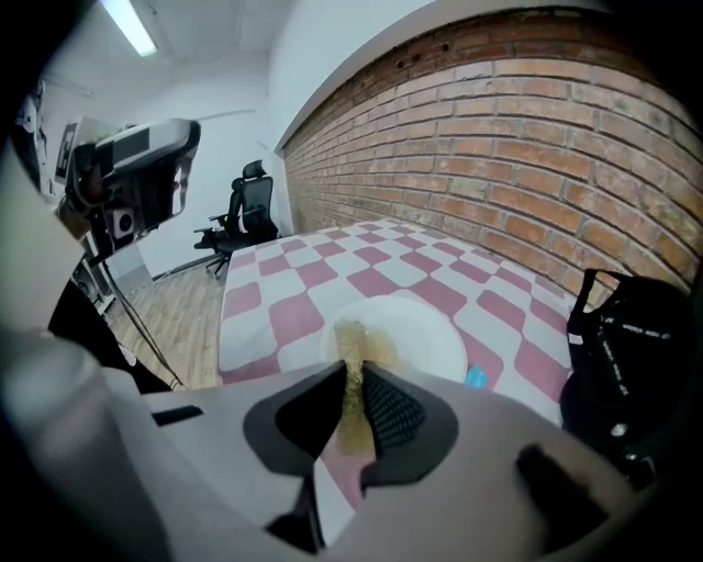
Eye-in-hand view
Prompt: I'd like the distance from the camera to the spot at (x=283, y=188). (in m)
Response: Around 2.308 m

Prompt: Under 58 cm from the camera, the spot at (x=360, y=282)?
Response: Yes

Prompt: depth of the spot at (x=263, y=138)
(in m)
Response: Around 1.811 m

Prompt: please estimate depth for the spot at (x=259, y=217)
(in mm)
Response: Around 1524 mm

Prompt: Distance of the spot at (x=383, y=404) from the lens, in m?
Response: Around 0.078 m

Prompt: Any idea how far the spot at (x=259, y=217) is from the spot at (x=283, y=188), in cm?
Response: Around 114.5 cm

